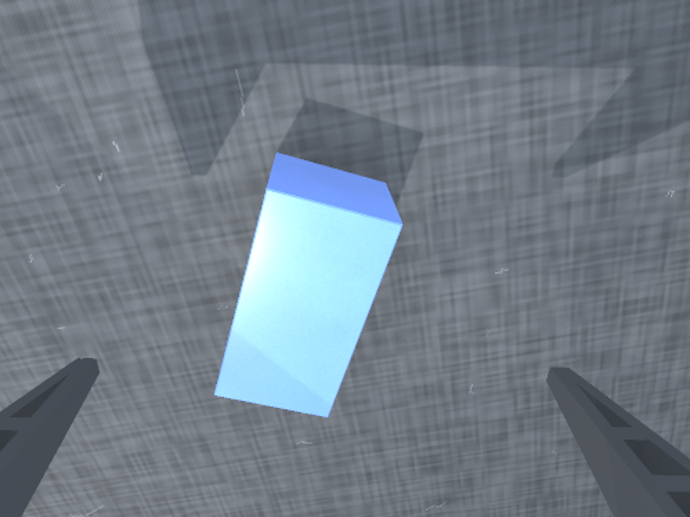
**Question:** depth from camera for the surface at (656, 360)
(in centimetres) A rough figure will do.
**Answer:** 19 cm

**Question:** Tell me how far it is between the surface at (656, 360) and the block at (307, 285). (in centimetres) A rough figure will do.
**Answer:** 15 cm

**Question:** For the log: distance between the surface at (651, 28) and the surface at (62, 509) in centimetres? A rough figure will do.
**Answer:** 29 cm

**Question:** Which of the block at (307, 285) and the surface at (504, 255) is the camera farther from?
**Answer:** The surface at (504, 255)

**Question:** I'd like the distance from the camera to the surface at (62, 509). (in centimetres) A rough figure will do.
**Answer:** 22 cm

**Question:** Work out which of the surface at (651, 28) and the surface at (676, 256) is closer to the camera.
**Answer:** The surface at (651, 28)

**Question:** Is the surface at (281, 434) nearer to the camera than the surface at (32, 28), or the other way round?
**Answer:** The surface at (32, 28)

